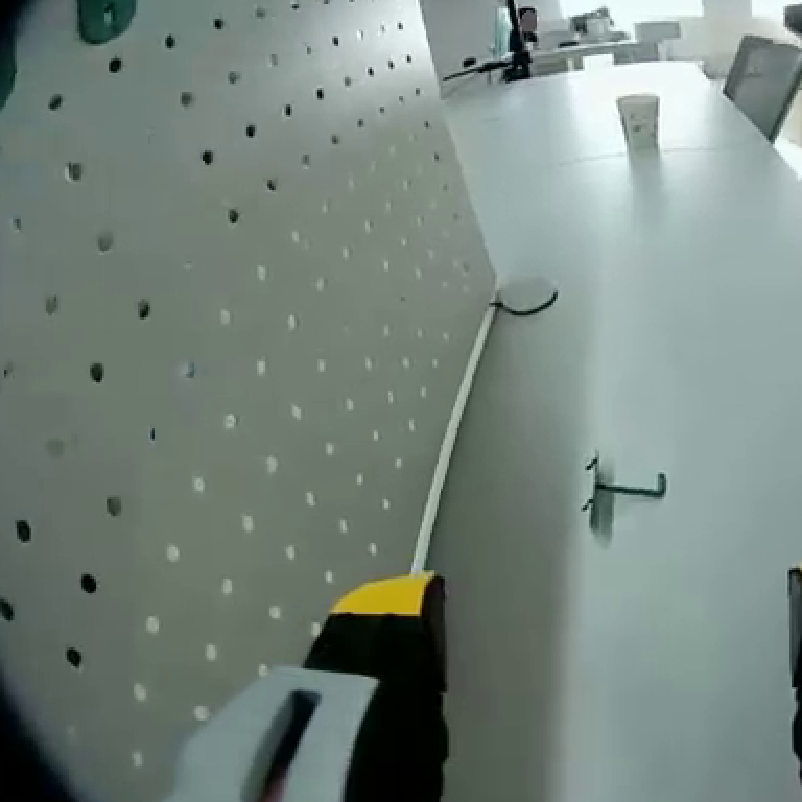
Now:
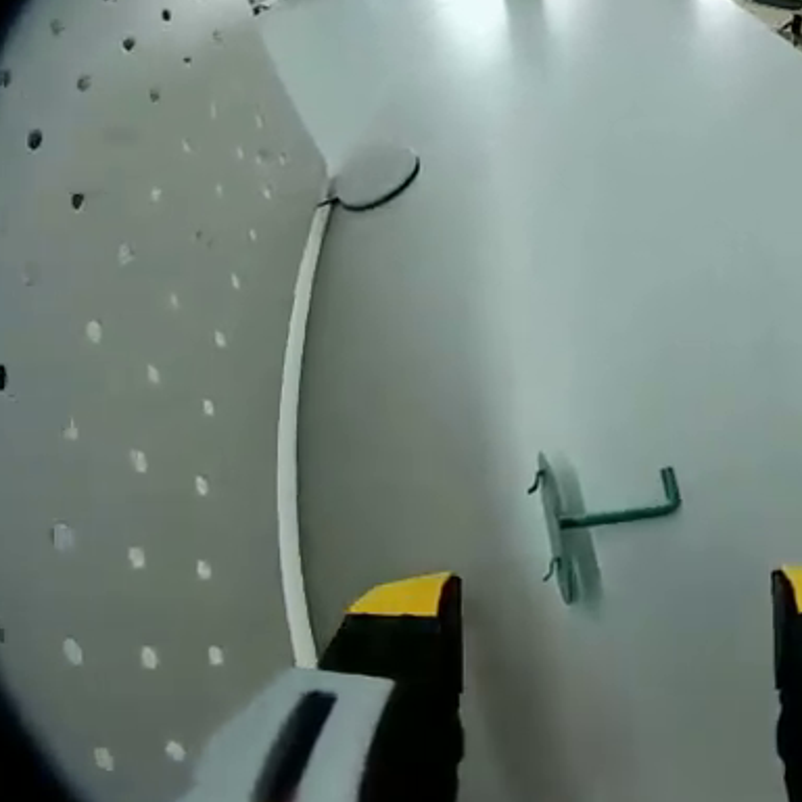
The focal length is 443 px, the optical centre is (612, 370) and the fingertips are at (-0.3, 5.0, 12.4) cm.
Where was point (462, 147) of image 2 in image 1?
[589, 273]
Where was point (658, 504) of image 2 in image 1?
[653, 489]
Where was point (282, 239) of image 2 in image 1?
[460, 317]
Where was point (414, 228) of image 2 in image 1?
[551, 332]
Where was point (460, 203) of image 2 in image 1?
[582, 313]
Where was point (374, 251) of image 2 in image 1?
[523, 342]
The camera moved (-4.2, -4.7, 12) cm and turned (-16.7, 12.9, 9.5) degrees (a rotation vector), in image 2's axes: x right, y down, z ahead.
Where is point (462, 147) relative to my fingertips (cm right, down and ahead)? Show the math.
Same point in image 1: (589, 273)
Lens distortion: too large to triangulate
Depth ≈ 21.5 cm
Right of the camera ≈ -8.4 cm
Down from the camera ≈ -12.5 cm
From the fingertips = (right, down, depth) − fingertips = (-8.4, -12.5, 21.5) − (-0.3, 5.0, 12.4) = (-8.1, -17.5, 9.1) cm
Between the fingers? no
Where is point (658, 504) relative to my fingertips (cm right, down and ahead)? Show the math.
Same point in image 1: (653, 489)
Lens distortion: small
With the camera's turn undone = (653, 489) rotated by (16.7, -12.9, -9.5) degrees = (561, 357)
Disparity in y = 357 − 504 = -147 px
Pixels from centre = 357 − 370 = -13 px
Depth = (focal length × move down − pixels from centre × move ahead) ÷ disparity = (443 × (-4.7) − (-13) × 12) ÷ (-147) = (-2082.1 − (-156)) ÷ (-147) = -1926.1 ÷ (-147) = 13.1 cm
Right of the camera = (x − centre x) × depth ÷ focal length = (658 − 612) × 13.1 ÷ 443 = 1.4 cm
Down from the camera = (y − centre y) × depth ÷ focal length = (504 − 370) × 13.1 ÷ 443 = 4.0 cm
From the fingertips = (right, down, depth) − fingertips = (1.4, 4.0, 13.1) − (-0.3, 5.0, 12.4) = (1.7, -1.0, 0.7) cm
Between the fingers? maybe
